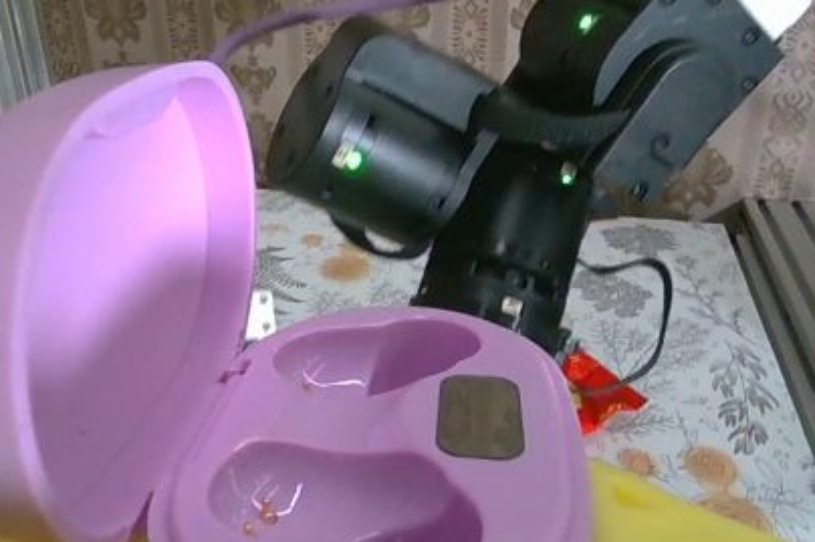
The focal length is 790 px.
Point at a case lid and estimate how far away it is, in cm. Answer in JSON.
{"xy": [91, 262], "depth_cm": 7.7}
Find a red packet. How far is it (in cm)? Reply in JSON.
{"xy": [604, 395], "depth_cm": 45.8}
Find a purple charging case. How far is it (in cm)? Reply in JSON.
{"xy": [356, 494], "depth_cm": 7.4}
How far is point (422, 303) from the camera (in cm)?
30.2
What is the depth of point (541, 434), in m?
0.075
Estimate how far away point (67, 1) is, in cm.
79.0
